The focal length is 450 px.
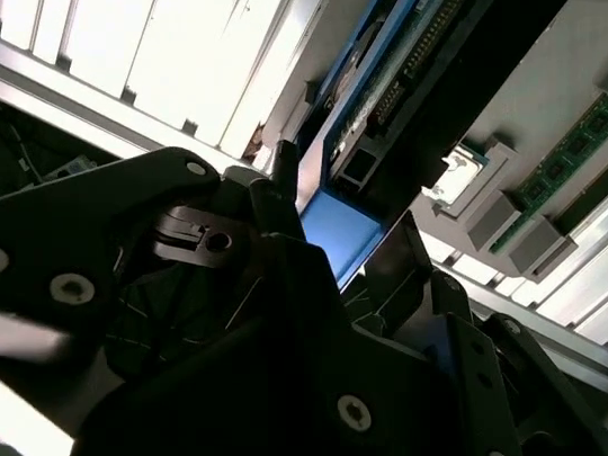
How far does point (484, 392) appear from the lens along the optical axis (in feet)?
0.270

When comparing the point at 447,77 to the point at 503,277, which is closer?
the point at 447,77

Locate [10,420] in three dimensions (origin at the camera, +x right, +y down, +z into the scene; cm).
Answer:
(-4.1, 2.7, 6.1)

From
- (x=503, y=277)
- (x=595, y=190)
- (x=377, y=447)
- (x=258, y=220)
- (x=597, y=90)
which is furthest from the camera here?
(x=503, y=277)

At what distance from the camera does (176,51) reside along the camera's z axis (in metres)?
0.251

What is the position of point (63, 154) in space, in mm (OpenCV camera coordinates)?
(-639, -195, 1174)

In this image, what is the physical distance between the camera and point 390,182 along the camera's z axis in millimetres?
118

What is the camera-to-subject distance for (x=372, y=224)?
120mm

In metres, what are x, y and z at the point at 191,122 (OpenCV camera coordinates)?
(-0.069, -0.065, 0.273)

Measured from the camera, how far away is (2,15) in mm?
244

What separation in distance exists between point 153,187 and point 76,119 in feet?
0.711

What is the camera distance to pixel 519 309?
339 millimetres

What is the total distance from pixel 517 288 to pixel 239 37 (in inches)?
10.23

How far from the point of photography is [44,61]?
256 mm

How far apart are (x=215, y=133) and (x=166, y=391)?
23.0 centimetres

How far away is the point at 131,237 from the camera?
0.287ft

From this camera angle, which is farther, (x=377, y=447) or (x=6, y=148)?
(x=6, y=148)

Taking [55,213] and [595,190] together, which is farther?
[595,190]

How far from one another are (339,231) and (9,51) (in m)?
0.243

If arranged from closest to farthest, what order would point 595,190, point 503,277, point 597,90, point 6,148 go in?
1. point 597,90
2. point 595,190
3. point 503,277
4. point 6,148

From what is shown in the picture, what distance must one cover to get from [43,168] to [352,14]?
120.6cm

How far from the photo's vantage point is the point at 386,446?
2.48 inches
